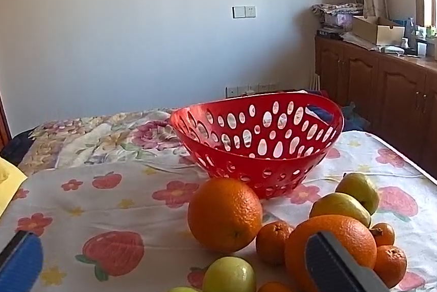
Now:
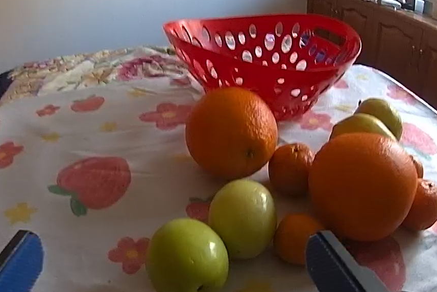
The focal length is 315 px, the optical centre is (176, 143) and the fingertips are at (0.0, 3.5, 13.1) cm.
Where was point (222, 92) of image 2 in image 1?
[217, 183]
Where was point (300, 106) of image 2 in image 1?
[290, 183]
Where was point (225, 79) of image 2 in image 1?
[221, 168]
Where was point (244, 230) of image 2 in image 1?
out of view
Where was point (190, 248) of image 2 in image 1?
out of view
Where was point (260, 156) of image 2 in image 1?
[245, 236]
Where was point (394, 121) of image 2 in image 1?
[369, 194]
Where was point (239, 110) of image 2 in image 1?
[229, 201]
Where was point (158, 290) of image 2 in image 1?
out of view
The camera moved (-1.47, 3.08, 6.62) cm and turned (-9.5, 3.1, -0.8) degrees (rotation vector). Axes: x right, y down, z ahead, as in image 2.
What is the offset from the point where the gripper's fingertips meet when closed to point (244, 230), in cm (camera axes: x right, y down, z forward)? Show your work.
Match in image 1: out of view, so can't triangulate
Depth ~ 18.8 cm
Right of the camera ~ 4.2 cm
Down from the camera ~ 5.4 cm
From the fingertips = (right, down, depth) - fingertips = (4.2, 5.4, 18.8) - (0.0, 3.5, 13.1) = (4.2, 1.9, 5.7) cm
If I closed now, would that point be between the fingertips? no
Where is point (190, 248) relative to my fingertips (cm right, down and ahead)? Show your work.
Match in image 1: out of view, so can't triangulate
Depth ~ 16.8 cm
Right of the camera ~ 0.8 cm
Down from the camera ~ 5.8 cm
From the fingertips = (right, down, depth) - fingertips = (0.8, 5.8, 16.8) - (0.0, 3.5, 13.1) = (0.8, 2.3, 3.7) cm
If I closed now, would that point be between the fingertips? no
